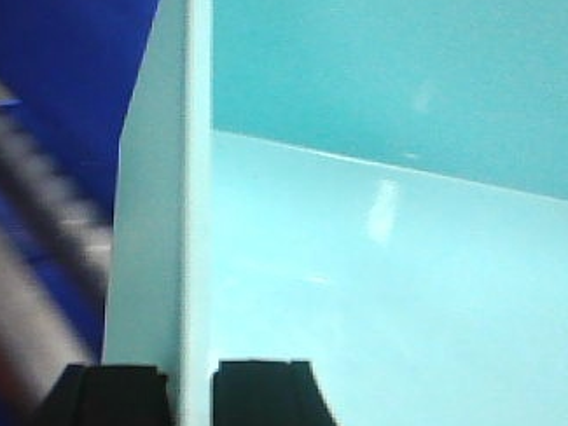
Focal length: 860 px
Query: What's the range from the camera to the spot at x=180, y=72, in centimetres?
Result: 14.5 cm.
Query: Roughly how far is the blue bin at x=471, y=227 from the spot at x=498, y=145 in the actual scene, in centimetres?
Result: 2.4 cm.
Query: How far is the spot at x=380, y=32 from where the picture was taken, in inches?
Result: 8.9 in.
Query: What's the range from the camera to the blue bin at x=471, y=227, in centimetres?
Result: 25.3 cm.
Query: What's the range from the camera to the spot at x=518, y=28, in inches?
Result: 9.1 in.
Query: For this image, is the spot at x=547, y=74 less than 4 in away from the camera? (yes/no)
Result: No.
